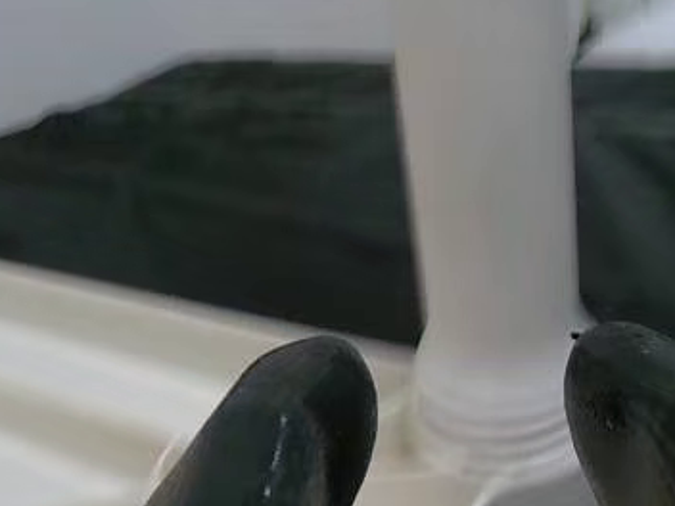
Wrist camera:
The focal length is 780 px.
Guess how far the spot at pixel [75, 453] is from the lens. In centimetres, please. Its depth is about 24.6 cm.
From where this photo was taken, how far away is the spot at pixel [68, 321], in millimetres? The spot at pixel [68, 321] sits about 305 mm away.
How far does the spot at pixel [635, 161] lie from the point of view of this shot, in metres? About 0.350 m from the camera.
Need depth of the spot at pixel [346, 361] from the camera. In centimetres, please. It's about 9.4 cm away.
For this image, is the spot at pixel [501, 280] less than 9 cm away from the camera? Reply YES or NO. NO
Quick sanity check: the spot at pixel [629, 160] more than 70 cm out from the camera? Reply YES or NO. NO
